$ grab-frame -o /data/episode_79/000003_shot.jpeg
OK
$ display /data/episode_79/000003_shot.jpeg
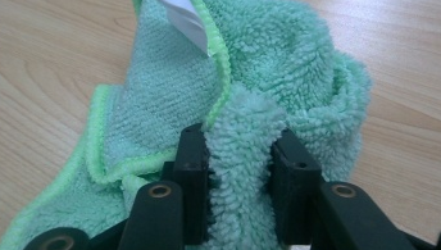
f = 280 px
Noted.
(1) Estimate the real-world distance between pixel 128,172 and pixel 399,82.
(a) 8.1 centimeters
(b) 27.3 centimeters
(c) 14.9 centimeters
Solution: (c) 14.9 centimeters
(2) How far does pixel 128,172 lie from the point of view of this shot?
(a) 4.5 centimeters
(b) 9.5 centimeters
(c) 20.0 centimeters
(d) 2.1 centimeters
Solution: (b) 9.5 centimeters
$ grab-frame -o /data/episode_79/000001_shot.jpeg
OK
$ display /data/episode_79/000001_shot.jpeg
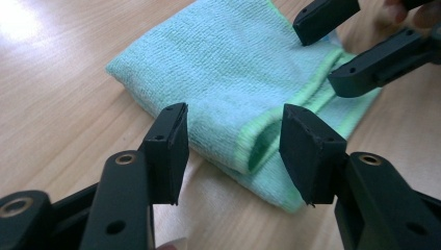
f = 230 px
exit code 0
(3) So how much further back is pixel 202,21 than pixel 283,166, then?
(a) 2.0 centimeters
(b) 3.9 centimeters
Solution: (b) 3.9 centimeters
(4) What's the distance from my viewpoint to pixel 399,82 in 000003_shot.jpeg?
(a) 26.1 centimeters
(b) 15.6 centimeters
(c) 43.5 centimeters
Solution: (b) 15.6 centimeters
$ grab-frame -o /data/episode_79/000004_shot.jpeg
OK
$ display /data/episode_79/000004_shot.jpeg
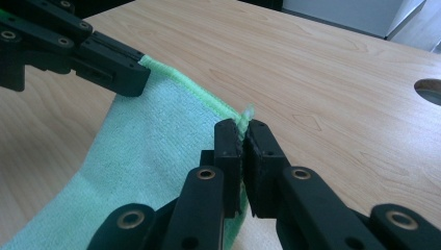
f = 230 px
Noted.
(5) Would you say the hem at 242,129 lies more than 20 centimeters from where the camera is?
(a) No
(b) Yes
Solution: (a) No
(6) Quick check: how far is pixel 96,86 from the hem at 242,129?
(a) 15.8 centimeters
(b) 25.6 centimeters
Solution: (b) 25.6 centimeters
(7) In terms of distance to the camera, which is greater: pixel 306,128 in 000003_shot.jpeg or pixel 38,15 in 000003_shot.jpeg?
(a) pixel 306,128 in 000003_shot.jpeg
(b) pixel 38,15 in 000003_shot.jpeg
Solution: (b) pixel 38,15 in 000003_shot.jpeg
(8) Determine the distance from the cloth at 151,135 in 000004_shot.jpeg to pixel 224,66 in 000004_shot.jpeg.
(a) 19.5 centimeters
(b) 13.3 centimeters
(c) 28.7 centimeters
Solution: (a) 19.5 centimeters
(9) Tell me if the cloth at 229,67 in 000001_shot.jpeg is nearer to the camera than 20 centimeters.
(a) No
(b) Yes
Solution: (b) Yes
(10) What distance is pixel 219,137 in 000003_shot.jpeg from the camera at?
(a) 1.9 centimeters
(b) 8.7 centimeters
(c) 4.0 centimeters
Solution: (b) 8.7 centimeters
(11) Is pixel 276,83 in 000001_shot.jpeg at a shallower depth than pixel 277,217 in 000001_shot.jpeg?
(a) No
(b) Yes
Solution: (a) No
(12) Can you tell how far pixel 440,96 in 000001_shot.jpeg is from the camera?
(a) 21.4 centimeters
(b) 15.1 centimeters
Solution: (b) 15.1 centimeters
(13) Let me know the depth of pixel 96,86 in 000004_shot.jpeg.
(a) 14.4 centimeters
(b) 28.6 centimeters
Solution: (b) 28.6 centimeters
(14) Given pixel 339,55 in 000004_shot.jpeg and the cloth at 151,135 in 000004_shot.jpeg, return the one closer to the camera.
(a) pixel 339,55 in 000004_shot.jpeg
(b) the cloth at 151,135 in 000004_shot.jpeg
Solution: (b) the cloth at 151,135 in 000004_shot.jpeg
